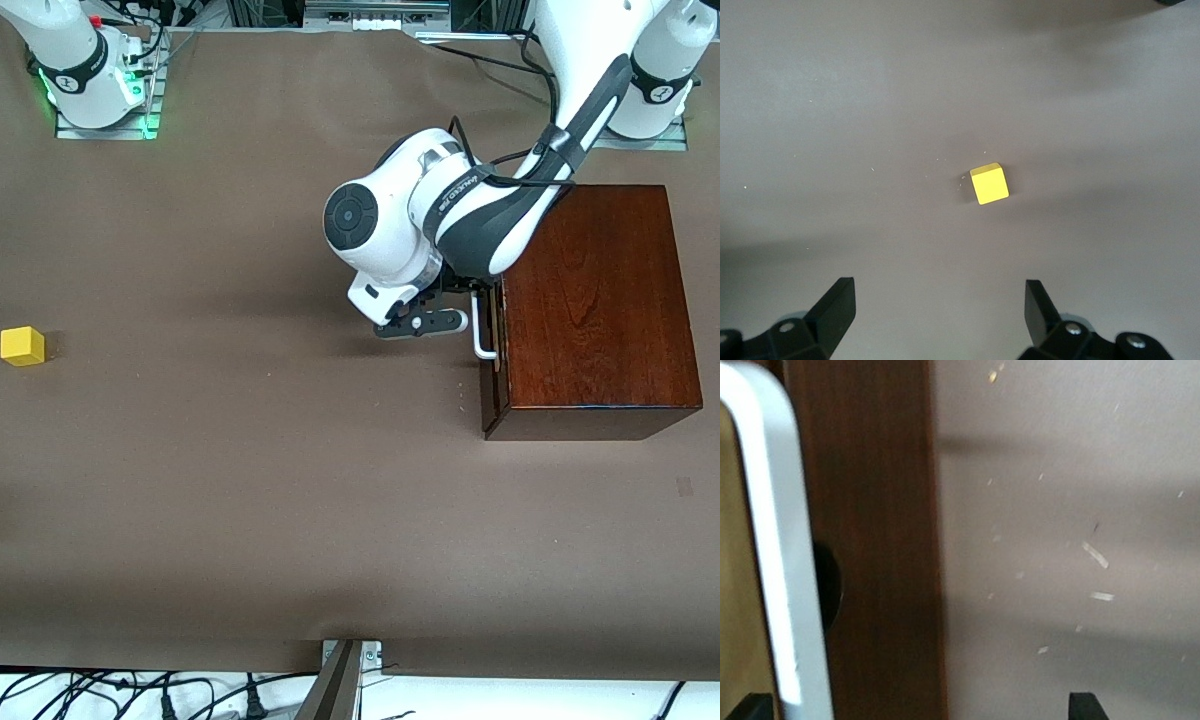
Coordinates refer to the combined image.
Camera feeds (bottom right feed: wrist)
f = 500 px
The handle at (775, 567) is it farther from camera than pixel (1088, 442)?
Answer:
No
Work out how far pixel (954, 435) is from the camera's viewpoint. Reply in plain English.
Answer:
10.5 inches or so.
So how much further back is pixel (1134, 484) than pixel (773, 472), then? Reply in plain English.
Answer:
Close to 4.5 inches.
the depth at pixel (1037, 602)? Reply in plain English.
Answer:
It's roughly 10.8 inches from the lens.
